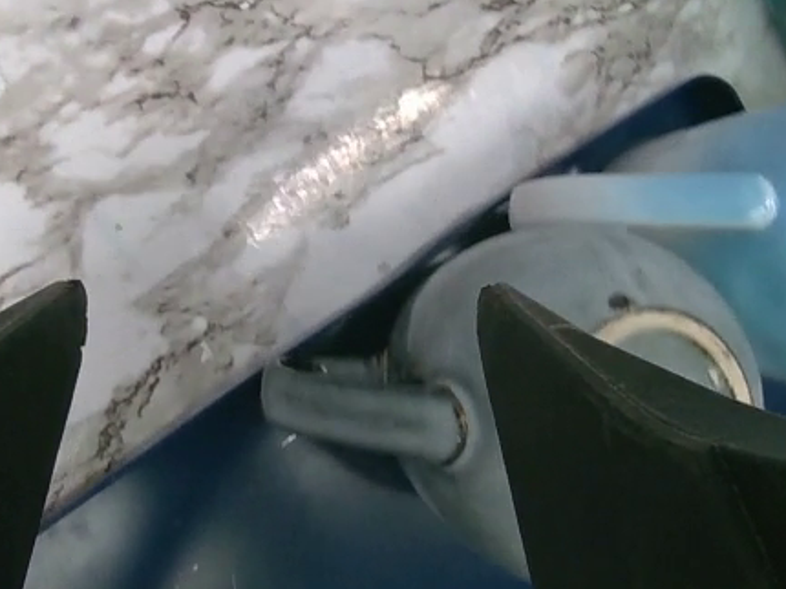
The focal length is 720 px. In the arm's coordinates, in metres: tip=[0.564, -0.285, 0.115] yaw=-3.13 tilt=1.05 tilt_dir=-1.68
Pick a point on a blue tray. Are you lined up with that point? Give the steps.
Blue tray: at (242, 531)
Going straight down, the gripper lands at: (232, 309)
Offset right in the picture ≈ 0.004 m
Offset up in the picture ≈ -0.069 m
Picture right, in the arm's axes = (cos(yaw), sin(yaw)) = (cos(-3.13), sin(-3.13)) = (-1.000, -0.012)
Picture up, in the arm's axes = (-sin(yaw), cos(yaw)) = (0.012, -1.000)
Move = offset right * picture right + offset up * picture up = 0.004 * (-1.000, -0.012) + (-0.069) * (0.012, -1.000) = (-0.005, 0.069) m
Goal = tip + move = (0.564, -0.285) + (-0.005, 0.069) = (0.559, -0.216) m
Distance to move = sqrt((-0.005)^2 + 0.069^2) = 0.069 m
Lined up (within 0.02 m)? 0.069 >= 0.02, so no
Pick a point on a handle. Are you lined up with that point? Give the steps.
Handle: at (713, 202)
Going straight down, the gripper lands at: (232, 309)
Offset right in the picture ≈ 0.119 m
Offset up in the picture ≈ 0.028 m
Picture right, in the arm's axes = (cos(yaw), sin(yaw)) = (cos(-3.13), sin(-3.13)) = (-1.000, -0.012)
Picture up, in the arm's axes = (-sin(yaw), cos(yaw)) = (0.012, -1.000)
Move = offset right * picture right + offset up * picture up = 0.119 * (-1.000, -0.012) + 0.028 * (0.012, -1.000) = (-0.119, -0.029) m
Goal = tip + move = (0.564, -0.285) + (-0.119, -0.029) = (0.445, -0.314) m
Distance to move = sqrt((-0.119)^2 + (-0.029)^2) = 0.122 m
Lined up (within 0.02 m)? 0.122 >= 0.02, so no
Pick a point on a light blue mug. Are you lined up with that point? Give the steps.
Light blue mug: at (770, 200)
Going straight down, the gripper lands at: (232, 309)
Offset right in the picture ≈ 0.128 m
Offset up in the picture ≈ 0.027 m
Picture right, in the arm's axes = (cos(yaw), sin(yaw)) = (cos(-3.13), sin(-3.13)) = (-1.000, -0.012)
Picture up, in the arm's axes = (-sin(yaw), cos(yaw)) = (0.012, -1.000)
Move = offset right * picture right + offset up * picture up = 0.128 * (-1.000, -0.012) + 0.027 * (0.012, -1.000) = (-0.128, -0.029) m
Goal = tip + move = (0.564, -0.285) + (-0.128, -0.029) = (0.436, -0.314) m
Distance to move = sqrt((-0.128)^2 + (-0.029)^2) = 0.131 m
Lined up (within 0.02 m)? 0.131 >= 0.02, so no
